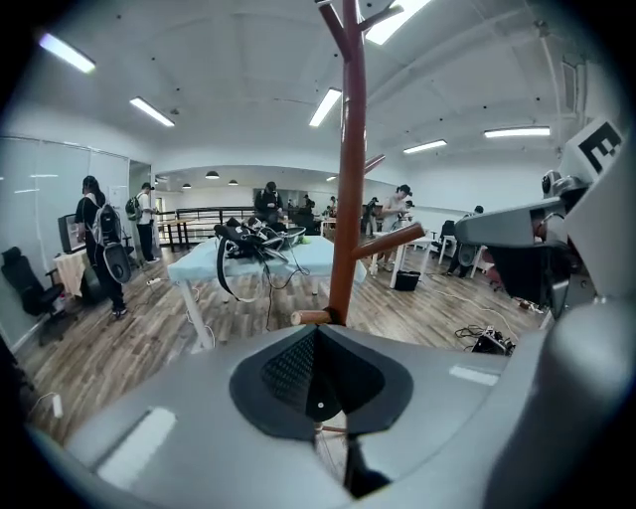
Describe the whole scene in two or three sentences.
A large room with a wood-look floor and long ceiling lights is seen through a wide fisheye lens. A brown post with short branches stands up close, behind grey equipment with a black piece in the middle. Further back, people stand around tables, one of which has a light blue top piled with dark items and cables.
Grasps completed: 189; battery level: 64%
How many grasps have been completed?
189 grasps have been completed.
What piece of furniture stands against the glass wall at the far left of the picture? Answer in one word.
Chair
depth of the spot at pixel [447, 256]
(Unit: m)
roughly 3.56 m
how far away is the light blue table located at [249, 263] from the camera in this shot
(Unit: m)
roughly 0.81 m
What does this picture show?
A fisheye view of a busy indoor workspace, with a brown branched stand rising in front of the camera and several people in the background.
